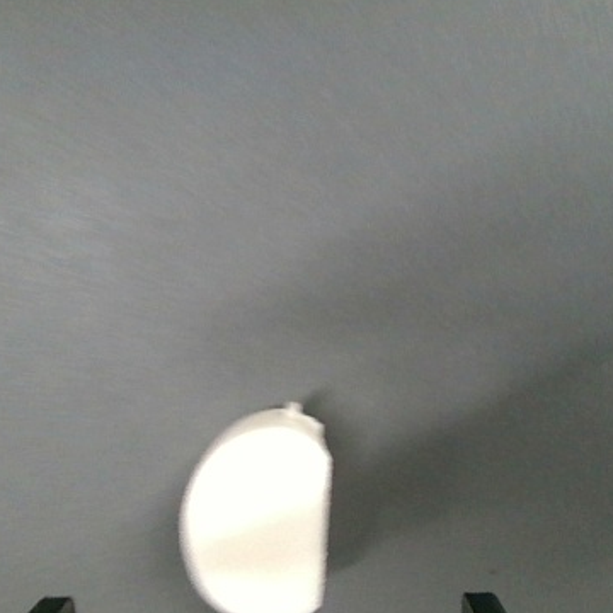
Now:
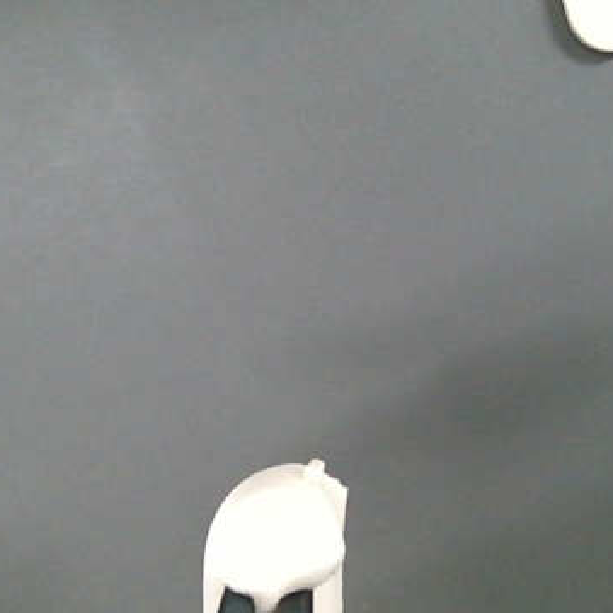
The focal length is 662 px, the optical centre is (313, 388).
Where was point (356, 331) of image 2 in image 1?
[577, 611]
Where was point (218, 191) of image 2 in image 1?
[283, 377]
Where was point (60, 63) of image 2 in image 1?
out of view
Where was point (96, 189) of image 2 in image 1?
[36, 401]
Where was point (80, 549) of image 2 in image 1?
out of view
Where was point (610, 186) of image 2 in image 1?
out of view
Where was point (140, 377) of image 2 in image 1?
out of view
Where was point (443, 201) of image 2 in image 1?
out of view
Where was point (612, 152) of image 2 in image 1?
out of view
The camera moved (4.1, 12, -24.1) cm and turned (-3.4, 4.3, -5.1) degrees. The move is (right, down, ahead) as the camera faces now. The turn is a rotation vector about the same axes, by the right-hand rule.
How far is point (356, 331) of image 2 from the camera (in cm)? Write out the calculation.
Match in image 1: (577, 611)
Lens distortion: small
Corrected for the turn = (577, 611) rotated by (3.4, -4.3, 5.1) degrees = (499, 582)
Parallax in y = 582 − 331 = 251 px
Pixels from centre = 582 − 388 = 194 px
Depth = (focal length × move down − pixels from centre × move ahead) ÷ parallax = (662 × 12 − 194 × (-24.1)) ÷ 251 = (7944 − (-4675.4)) ÷ 251 = 12619.4 ÷ 251 = 50.3 cm
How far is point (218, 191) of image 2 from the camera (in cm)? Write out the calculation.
Match in image 1: (283, 377)
Lens distortion: small
Corrected for the turn = (283, 377) rotated by (3.4, -4.3, 5.1) degrees = (236, 333)
Parallax in y = 333 − 191 = 142 px
Pixels from centre = 333 − 388 = -55 px
Depth = (focal length × move down − pixels from centre × move ahead) ÷ parallax = (662 × 12 − (-55) × (-24.1)) ÷ 142 = (7944 − 1325.5) ÷ 142 = 6618.5 ÷ 142 = 46.6 cm
